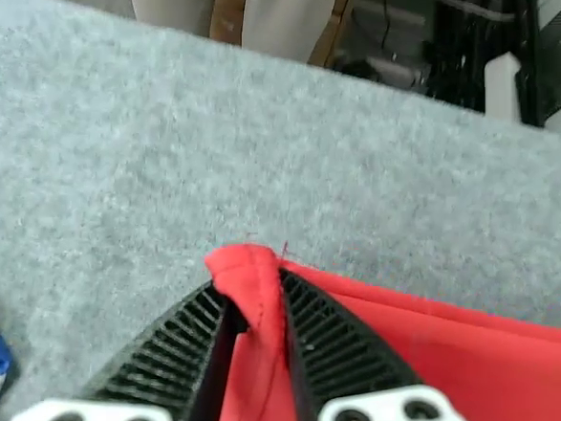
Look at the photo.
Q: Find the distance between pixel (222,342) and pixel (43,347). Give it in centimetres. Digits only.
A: 19.0
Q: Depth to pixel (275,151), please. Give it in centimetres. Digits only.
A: 29.9
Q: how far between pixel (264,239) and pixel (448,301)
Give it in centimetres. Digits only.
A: 11.8
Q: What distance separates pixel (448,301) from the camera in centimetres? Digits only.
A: 26.6
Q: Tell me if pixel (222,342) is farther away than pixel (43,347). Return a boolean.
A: false
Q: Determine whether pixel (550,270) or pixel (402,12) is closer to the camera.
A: pixel (550,270)
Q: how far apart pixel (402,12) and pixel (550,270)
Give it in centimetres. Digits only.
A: 115.3
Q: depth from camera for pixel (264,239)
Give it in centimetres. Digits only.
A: 27.7
